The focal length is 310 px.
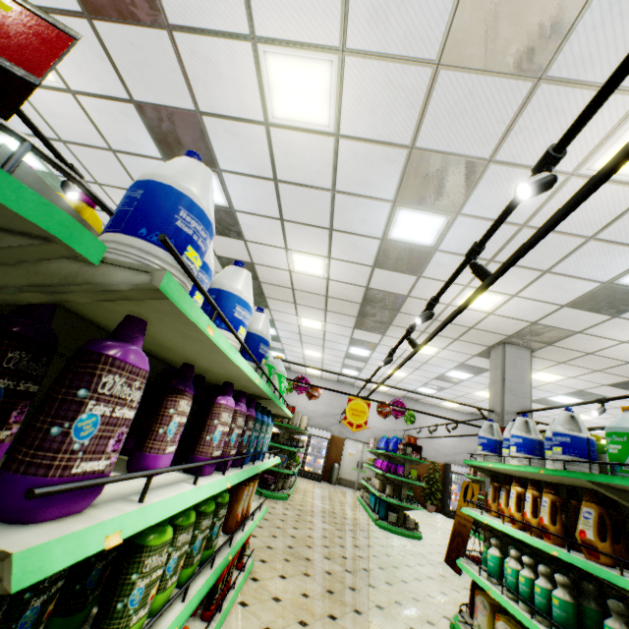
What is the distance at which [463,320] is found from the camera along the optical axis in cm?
730

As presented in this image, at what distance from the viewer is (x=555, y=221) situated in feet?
5.02

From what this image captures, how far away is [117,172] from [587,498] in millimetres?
7363

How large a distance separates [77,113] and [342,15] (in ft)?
13.0

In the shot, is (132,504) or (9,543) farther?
(132,504)

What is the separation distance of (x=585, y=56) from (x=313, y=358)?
12.4 meters

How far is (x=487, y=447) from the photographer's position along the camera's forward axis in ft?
13.4

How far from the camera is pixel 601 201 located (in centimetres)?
371

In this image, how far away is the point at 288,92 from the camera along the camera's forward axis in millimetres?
3432

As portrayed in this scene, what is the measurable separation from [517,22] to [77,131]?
5666 millimetres

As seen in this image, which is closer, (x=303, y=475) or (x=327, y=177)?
(x=327, y=177)

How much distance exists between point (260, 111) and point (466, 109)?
225 cm

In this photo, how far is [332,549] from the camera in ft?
18.4

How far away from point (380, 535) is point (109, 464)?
8.73 metres

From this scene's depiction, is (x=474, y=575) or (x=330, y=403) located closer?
(x=474, y=575)

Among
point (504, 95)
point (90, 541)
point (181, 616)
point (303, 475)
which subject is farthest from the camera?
point (303, 475)

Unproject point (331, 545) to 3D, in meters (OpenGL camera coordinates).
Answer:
(0.32, -4.28, -5.81)

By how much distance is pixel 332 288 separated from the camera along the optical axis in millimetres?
7402

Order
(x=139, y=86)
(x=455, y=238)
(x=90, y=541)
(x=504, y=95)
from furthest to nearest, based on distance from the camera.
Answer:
(x=455, y=238), (x=139, y=86), (x=504, y=95), (x=90, y=541)

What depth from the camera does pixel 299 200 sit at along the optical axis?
4.95 meters

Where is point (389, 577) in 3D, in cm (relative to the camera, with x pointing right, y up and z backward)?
(120, -418, -500)

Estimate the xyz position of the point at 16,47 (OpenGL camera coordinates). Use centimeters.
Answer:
(-76, 68, -80)

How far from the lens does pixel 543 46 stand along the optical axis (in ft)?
8.45
